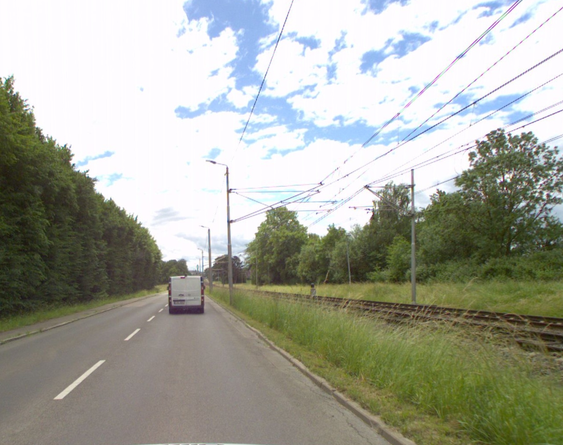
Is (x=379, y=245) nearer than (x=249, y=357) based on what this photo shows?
No

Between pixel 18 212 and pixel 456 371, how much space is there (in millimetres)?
22301

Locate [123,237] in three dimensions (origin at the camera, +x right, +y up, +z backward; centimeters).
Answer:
(-2220, -184, -5688)

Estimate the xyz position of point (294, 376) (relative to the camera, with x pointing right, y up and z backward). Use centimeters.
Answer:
(18, -245, -682)

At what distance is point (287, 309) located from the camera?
12.6 m

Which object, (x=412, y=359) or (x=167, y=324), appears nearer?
(x=412, y=359)

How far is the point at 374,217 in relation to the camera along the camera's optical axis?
67.7m

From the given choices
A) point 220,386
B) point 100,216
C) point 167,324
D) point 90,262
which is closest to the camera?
point 220,386

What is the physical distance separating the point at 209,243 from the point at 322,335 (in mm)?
49027

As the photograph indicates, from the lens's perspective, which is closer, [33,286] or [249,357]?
[249,357]

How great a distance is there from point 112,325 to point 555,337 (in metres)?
13.1

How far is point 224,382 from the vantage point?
633cm

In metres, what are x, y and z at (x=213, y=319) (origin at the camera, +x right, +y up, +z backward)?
(-2.86, -3.95, -17.18)

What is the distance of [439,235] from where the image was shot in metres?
49.7

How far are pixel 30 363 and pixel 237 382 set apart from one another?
4.45 metres

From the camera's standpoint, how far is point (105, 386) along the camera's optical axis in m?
5.72

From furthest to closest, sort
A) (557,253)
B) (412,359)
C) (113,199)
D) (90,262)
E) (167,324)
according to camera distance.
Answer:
(113,199), (557,253), (90,262), (167,324), (412,359)

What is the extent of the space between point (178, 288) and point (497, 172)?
32064mm

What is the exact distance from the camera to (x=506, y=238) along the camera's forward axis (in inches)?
1751

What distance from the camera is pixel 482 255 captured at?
4286 cm

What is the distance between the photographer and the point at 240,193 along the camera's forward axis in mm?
27958

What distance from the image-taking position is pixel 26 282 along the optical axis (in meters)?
21.8

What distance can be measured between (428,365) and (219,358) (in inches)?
170
